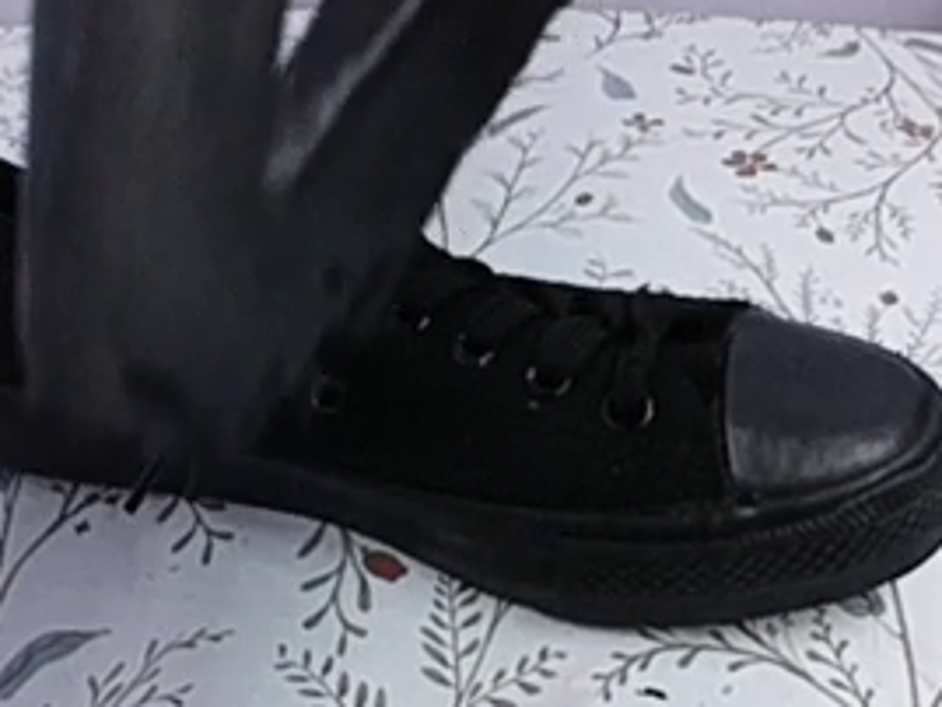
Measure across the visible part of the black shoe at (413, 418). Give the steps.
Actual span ~ 6.1 cm
Edge pixels: (389, 541), (447, 256)
Apparent span = sqrt((447 - 389)**2 + (541 - 256)**2) = 291 px
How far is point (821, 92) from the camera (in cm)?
44.5
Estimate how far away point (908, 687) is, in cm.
23.5
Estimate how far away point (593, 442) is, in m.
0.228
